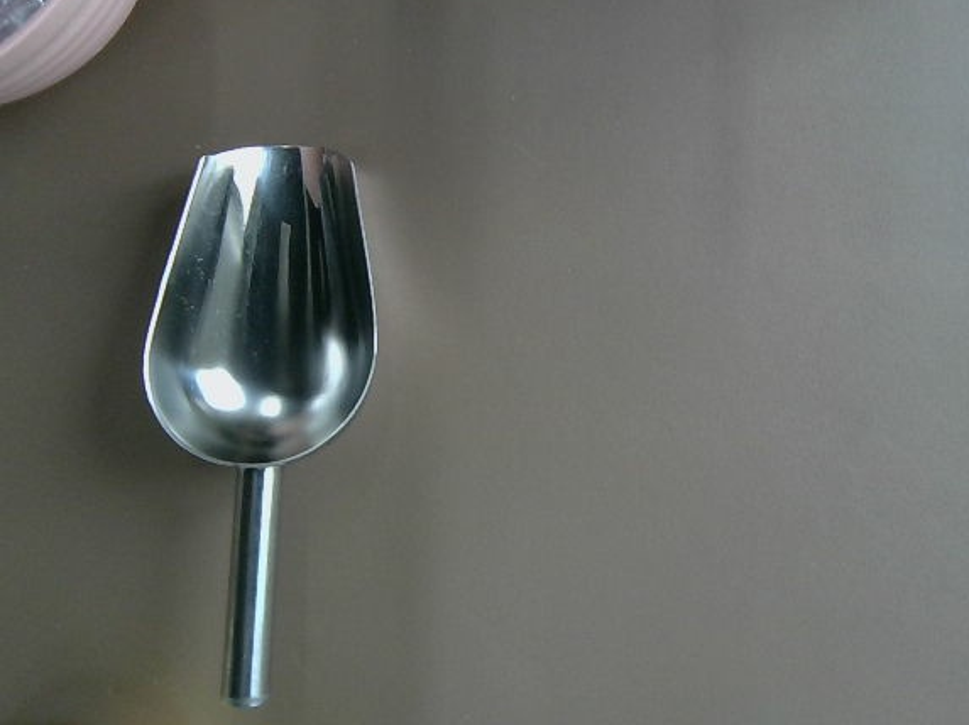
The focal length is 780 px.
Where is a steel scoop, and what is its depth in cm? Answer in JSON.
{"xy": [262, 320], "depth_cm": 35.0}
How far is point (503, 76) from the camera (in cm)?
37.6
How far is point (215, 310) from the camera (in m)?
0.347
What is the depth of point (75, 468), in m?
0.371
